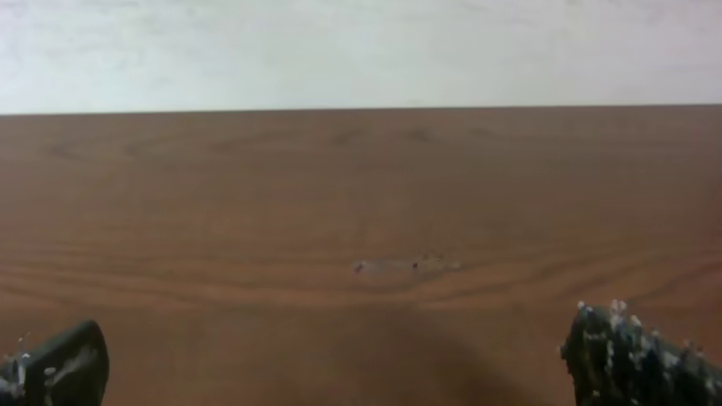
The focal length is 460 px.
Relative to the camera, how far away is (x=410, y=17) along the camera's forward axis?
553 millimetres

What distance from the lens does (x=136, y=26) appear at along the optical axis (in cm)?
53.8

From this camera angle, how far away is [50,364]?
0.073 m

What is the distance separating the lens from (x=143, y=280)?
0.335 meters

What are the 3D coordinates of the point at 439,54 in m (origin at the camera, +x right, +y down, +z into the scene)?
(0.096, -0.185, 0.579)

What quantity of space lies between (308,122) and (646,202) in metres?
0.364

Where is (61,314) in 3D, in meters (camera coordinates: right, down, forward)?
(-0.208, 0.078, 0.304)

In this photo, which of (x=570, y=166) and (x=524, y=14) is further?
(x=524, y=14)

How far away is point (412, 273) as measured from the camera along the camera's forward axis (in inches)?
13.84

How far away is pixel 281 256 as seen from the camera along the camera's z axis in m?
0.364

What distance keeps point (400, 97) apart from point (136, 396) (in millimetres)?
466

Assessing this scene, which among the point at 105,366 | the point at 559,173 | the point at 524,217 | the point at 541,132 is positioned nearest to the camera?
the point at 105,366

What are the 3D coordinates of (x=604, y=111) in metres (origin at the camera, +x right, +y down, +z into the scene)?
(0.313, -0.119, 0.616)

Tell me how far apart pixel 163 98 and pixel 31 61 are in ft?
0.563

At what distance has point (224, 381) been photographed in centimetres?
26.9

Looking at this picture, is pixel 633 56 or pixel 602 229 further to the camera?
pixel 633 56

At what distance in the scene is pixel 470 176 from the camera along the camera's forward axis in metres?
0.472

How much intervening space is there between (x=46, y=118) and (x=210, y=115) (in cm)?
21.8

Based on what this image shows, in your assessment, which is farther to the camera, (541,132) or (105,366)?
(541,132)

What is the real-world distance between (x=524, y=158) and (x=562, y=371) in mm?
271

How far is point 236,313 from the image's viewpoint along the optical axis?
0.313 meters

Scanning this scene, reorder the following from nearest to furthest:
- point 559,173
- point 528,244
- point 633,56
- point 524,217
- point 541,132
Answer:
point 528,244, point 524,217, point 559,173, point 541,132, point 633,56

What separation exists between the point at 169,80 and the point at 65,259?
0.305 meters
